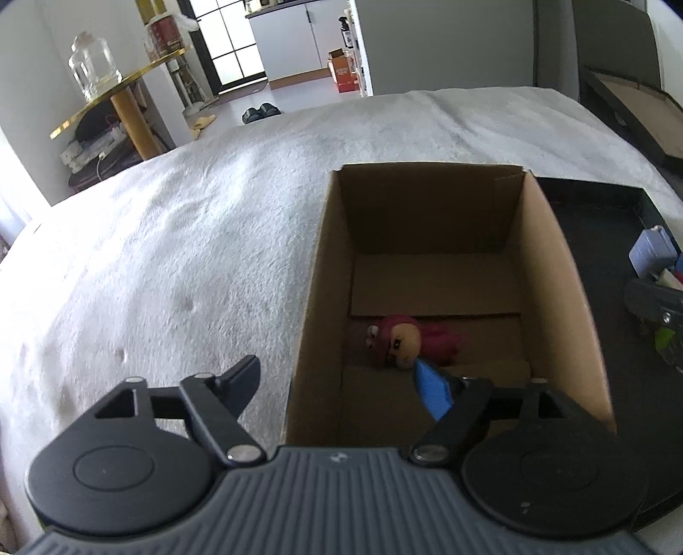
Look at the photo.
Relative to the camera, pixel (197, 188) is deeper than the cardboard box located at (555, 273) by 0.33 m.
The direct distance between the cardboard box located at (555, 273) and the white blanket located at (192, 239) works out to 0.39 m.
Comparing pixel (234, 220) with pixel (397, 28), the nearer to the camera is pixel (234, 220).
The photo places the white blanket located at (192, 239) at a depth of 0.38 m.
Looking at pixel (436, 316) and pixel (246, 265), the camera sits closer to pixel (436, 316).
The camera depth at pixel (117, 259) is 0.41 m.
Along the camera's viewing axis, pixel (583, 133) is 0.37 m out.
